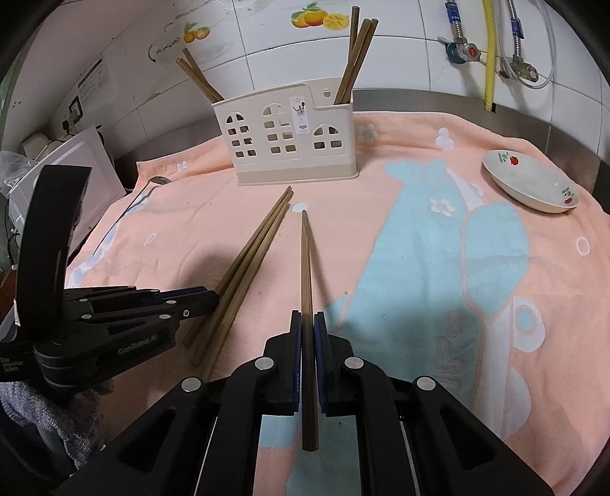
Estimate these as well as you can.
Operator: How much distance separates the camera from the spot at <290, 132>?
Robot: The depth is 277 mm.
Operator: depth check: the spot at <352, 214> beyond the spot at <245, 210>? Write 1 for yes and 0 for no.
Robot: 0
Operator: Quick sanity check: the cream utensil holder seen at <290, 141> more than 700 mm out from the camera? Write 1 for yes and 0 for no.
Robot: 0
